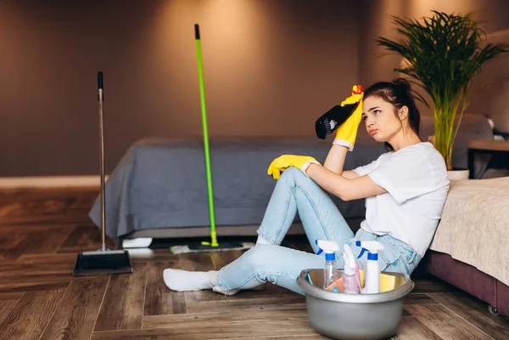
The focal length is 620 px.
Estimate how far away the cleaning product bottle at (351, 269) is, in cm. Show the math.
Edge pixels: (348, 245), (350, 294)
Physical span ≈ 13.1 cm
Span in pixels = sqrt((350 - 348)^2 + (294 - 245)^2) = 49 px
Distance from the camera = focal length * physical span / span in pixels = 620 * 13.1 / 49 = 165.8 cm
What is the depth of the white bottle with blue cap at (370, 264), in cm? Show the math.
Edge pixels: (370, 240), (373, 293)
Physical span ≈ 14.2 cm
Span in pixels = sqrt((373 - 370)^2 + (293 - 240)^2) = 53 px
Distance from the camera = focal length * physical span / span in pixels = 620 * 14.2 / 53 = 166.1 cm
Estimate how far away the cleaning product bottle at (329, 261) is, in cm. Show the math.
Edge pixels: (322, 239), (326, 288)
Physical span ≈ 13.8 cm
Span in pixels = sqrt((326 - 322)^2 + (288 - 239)^2) = 49 px
Distance from the camera = focal length * physical span / span in pixels = 620 * 13.8 / 49 = 174.6 cm
